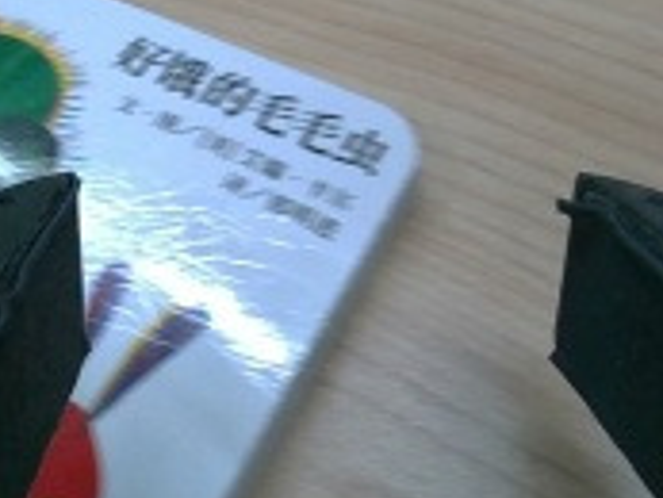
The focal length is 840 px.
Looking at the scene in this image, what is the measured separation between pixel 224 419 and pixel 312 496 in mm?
18

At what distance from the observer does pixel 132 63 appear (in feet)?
0.466

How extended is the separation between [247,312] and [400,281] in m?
0.027

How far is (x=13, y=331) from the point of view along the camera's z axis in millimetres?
70

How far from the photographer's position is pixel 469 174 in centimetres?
14.3

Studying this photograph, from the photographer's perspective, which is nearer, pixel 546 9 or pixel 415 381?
pixel 415 381

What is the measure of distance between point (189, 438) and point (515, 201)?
66 mm

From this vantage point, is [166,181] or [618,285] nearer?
[618,285]

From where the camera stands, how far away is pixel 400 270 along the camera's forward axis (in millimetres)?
136

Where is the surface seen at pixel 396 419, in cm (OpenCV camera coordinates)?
(0.9, 2.5, 12.5)

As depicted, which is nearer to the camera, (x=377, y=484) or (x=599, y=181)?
(x=599, y=181)

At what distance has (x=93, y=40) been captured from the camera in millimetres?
145

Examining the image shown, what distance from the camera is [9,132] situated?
5.35 inches

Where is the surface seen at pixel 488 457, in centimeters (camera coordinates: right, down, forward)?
(2.2, 2.9, 12.2)

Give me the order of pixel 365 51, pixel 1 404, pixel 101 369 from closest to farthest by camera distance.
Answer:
pixel 1 404, pixel 101 369, pixel 365 51

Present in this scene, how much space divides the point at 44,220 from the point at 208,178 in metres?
0.051

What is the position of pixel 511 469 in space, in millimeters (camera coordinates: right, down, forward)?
(24, 30, 121)

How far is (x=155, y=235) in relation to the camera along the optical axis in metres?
0.126

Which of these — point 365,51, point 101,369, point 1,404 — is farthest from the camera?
point 365,51

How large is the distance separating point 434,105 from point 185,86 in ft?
0.147

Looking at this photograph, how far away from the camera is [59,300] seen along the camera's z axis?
0.083 m

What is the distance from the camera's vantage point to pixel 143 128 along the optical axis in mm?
135
